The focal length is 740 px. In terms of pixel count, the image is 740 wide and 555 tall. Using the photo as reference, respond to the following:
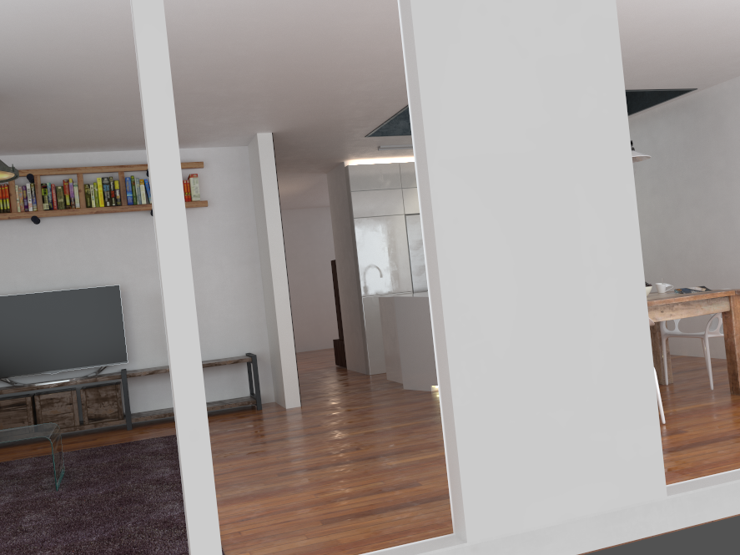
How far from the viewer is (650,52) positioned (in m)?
5.40

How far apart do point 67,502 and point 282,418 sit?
7.66 ft

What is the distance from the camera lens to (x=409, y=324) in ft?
22.9

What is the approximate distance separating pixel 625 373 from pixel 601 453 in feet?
0.96

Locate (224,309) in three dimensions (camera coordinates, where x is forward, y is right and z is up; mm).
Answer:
(7093, -1391, -304)

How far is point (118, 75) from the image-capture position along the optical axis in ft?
15.3

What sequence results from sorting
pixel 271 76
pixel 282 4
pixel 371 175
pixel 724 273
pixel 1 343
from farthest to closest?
pixel 371 175, pixel 724 273, pixel 1 343, pixel 271 76, pixel 282 4

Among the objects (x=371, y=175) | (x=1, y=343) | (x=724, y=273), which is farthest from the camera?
(x=371, y=175)

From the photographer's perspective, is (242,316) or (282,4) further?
(242,316)

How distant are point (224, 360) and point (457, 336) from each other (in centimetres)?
468

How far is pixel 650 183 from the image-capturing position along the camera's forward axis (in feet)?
25.1

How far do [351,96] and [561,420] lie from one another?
3.86 metres

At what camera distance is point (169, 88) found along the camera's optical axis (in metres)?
2.15

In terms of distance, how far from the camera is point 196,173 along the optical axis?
23.2ft

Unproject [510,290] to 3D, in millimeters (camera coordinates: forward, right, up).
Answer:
(2467, 471, -45)

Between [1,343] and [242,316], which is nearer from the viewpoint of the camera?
[1,343]

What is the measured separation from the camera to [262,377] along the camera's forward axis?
718 centimetres

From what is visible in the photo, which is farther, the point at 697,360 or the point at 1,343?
the point at 697,360

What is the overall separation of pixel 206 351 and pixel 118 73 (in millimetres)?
3093

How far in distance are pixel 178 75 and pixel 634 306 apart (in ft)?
11.1

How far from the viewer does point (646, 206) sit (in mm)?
7726

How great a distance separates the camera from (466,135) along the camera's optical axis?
2439 millimetres

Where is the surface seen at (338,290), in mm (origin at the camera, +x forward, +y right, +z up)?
(9638, -413, -174)
